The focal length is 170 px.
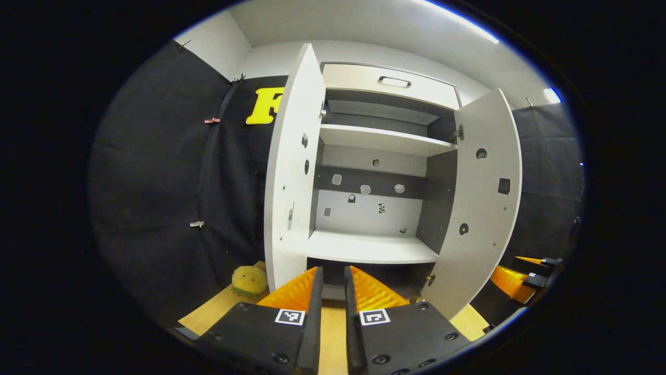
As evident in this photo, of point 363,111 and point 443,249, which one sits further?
point 363,111

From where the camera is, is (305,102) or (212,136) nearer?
(305,102)

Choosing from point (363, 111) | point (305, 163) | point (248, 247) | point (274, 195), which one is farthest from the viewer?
point (248, 247)

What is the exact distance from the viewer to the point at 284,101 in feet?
0.718

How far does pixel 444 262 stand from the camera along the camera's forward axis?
41.5 centimetres

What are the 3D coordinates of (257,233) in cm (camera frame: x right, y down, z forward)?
(-43.4, 29.1, 87.8)

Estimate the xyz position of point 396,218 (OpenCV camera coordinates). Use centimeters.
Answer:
(31.2, 15.9, 74.7)

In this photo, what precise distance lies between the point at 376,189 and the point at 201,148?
1018mm

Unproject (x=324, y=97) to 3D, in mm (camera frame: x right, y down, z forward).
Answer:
(-24, -337, 462)

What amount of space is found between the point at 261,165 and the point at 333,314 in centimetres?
90.0

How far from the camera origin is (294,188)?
32.3cm

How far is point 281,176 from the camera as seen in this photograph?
0.824ft

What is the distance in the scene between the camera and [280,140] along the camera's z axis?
0.737 feet

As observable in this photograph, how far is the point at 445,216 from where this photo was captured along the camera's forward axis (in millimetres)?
501

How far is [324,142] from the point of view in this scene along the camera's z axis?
2.339 feet

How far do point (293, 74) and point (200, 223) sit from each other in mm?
1028

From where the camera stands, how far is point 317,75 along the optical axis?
33.2 cm

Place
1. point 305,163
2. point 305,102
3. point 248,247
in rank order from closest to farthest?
1. point 305,102
2. point 305,163
3. point 248,247

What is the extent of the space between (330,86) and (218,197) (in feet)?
2.936

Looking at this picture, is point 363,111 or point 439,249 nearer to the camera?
point 439,249

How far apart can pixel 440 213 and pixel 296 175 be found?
553 mm

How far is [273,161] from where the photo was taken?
0.226 m

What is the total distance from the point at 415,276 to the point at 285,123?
79.3 centimetres
